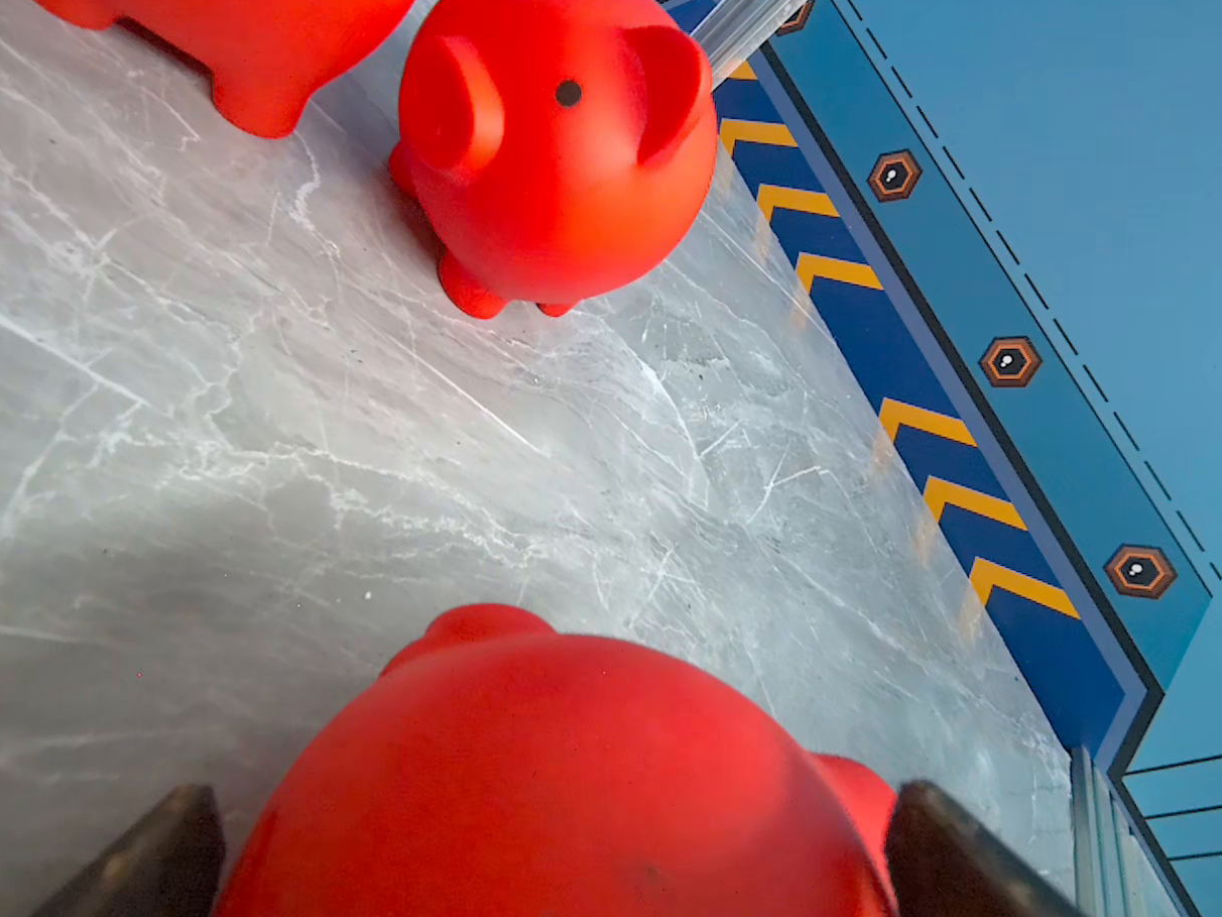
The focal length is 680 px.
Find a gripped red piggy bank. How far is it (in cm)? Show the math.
Pixel: (556, 94)
Edges: (402, 187), (683, 34)
Size in the image = √((683 - 402)² + (187 - 34)²) = 320 px
Physical size ≈ 9.0 cm
Depth = focal length × physical size / size in the image = 680 × 9.0 / 320 = 19.1 cm
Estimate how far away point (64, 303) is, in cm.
13.5
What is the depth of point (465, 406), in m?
0.207
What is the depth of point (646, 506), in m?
0.256
